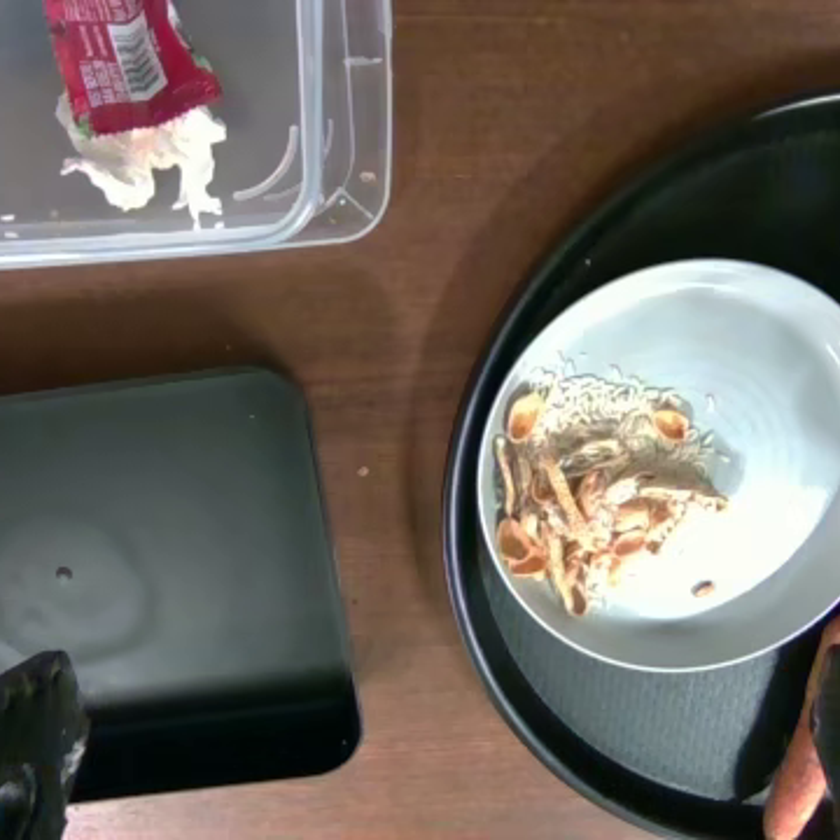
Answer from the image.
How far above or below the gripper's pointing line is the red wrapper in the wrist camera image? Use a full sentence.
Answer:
According to the wrist camera, the red wrapper sits relative to the claw's center line at 63 millimetres up.
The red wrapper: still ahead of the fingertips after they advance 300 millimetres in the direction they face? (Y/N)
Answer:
N.
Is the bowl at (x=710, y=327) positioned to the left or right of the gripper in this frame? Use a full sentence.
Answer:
In the photo, the bowl is found to the right of the gripper.
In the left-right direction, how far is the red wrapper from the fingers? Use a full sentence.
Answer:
The lateral offset of the red wrapper from the gripper fingertips is 113 millimetres left.
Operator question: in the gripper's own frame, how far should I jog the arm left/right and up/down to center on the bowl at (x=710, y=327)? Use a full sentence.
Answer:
Aligning the claw with the bowl at (x=710, y=327) in the gripper's frame takes 110 millimetres right and 35 millimetres down.
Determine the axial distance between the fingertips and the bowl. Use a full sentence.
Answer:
In the pointing direction, the distance still to close between the jaws and the bowl is 240 millimetres.
